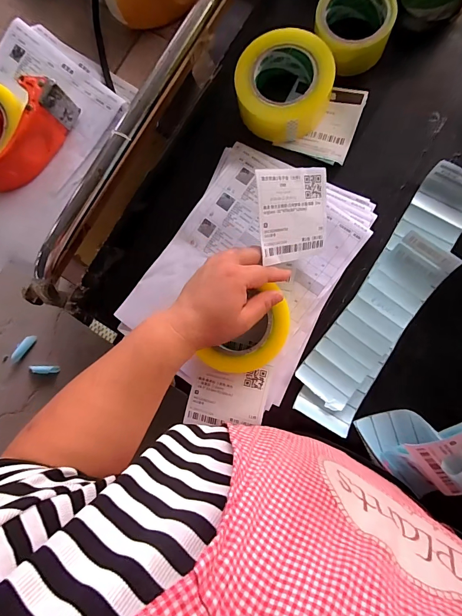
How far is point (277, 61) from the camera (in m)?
0.421
